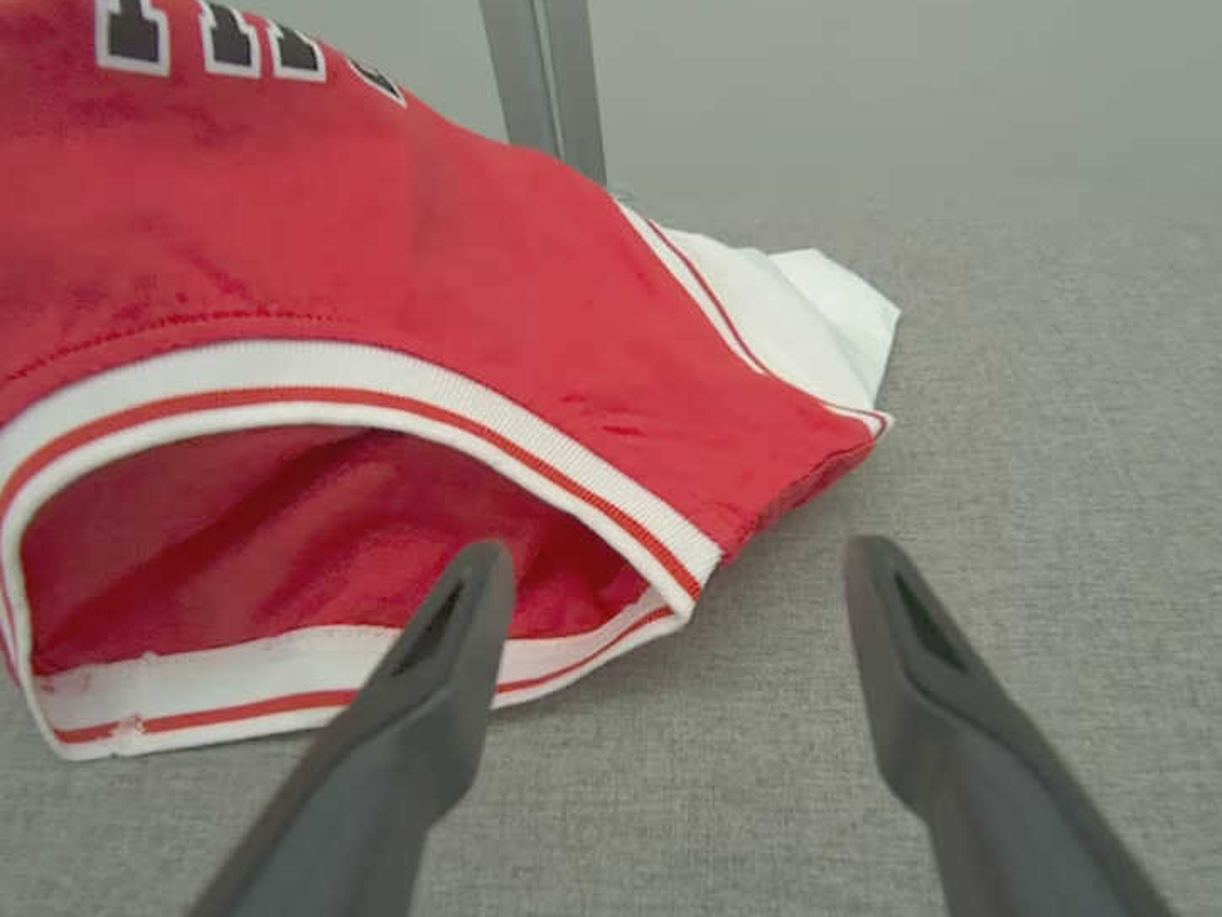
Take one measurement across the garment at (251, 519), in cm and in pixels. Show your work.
Physical size ≈ 16.9 cm
Opposite edges: (153, 748), (427, 109)
Size in the image = sqrt((427 - 153)^2 + (748 - 109)^2) = 695 px
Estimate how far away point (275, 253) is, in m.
0.169
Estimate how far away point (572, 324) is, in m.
0.201
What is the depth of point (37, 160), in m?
0.150
